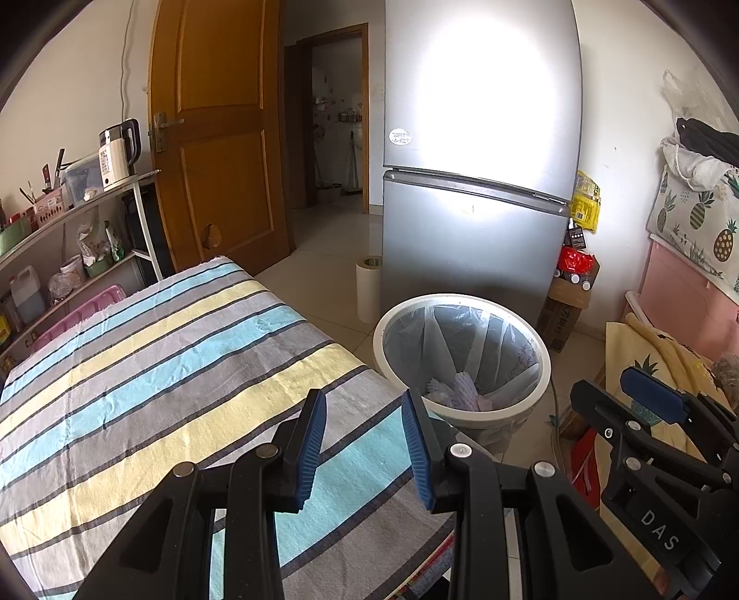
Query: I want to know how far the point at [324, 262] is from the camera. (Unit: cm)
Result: Approximately 164.9 centimeters
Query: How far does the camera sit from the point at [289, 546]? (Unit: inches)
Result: Approximately 5.1 inches
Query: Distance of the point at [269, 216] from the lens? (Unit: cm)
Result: Approximately 147.2 centimeters
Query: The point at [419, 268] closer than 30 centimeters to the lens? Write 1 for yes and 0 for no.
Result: 0
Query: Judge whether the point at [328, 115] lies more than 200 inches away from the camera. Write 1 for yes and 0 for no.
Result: 0
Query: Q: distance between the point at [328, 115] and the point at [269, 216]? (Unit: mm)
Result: Approximately 2226 millimeters
